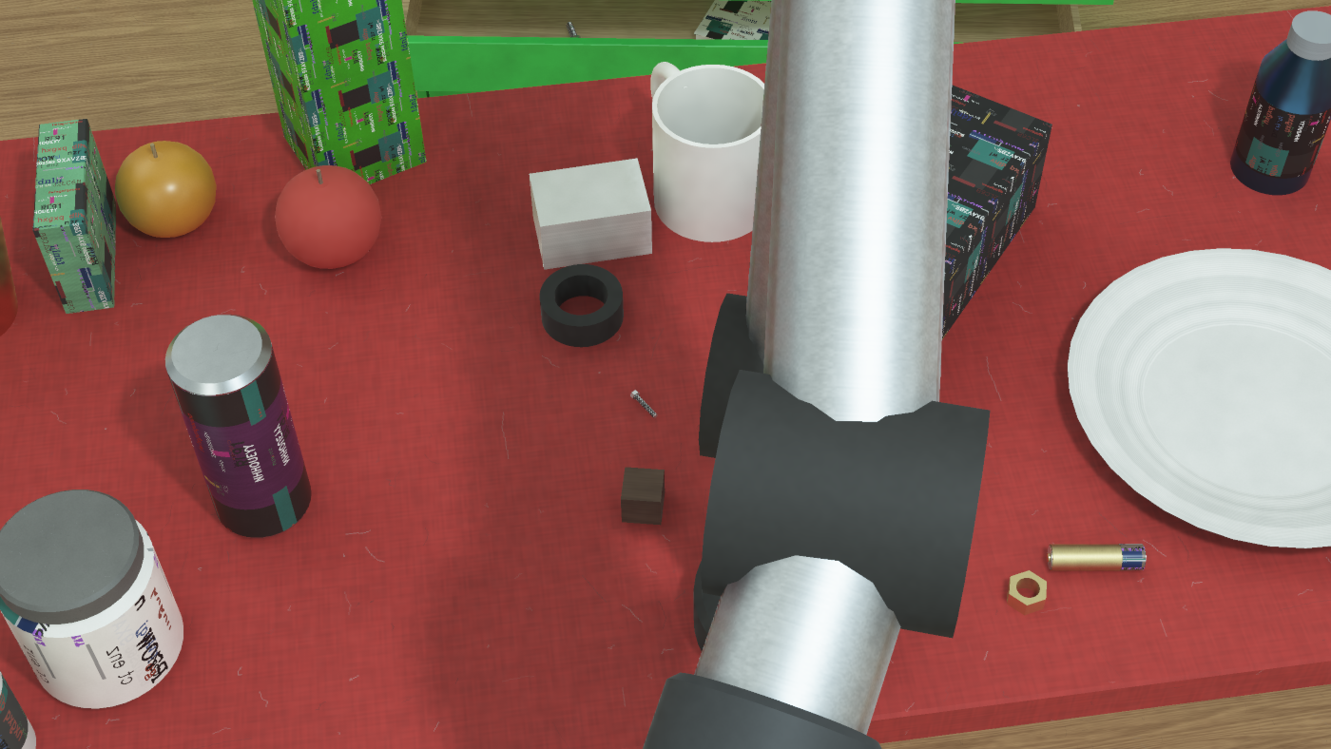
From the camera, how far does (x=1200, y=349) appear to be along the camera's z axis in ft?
3.54

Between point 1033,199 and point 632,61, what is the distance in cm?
91.6

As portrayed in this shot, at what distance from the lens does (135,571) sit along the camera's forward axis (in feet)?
2.92

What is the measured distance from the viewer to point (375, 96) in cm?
112.9

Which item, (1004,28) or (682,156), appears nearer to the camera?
(682,156)

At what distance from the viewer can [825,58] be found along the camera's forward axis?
23.06 inches

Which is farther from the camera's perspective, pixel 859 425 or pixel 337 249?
pixel 337 249

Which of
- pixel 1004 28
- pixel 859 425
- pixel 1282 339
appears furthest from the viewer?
pixel 1004 28

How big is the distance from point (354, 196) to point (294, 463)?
19.5cm

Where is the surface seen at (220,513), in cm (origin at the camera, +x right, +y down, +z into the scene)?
(-24.2, 7.6, 99.7)

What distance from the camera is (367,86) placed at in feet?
3.68

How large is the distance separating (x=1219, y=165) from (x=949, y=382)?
26.2cm

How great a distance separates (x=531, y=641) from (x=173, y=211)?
0.36 meters

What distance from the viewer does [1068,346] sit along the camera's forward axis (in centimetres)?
108.8

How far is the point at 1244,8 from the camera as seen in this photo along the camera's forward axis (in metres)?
2.39

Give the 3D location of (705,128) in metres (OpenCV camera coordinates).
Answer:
(0.026, -0.156, 1.166)

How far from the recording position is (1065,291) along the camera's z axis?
1.12 metres
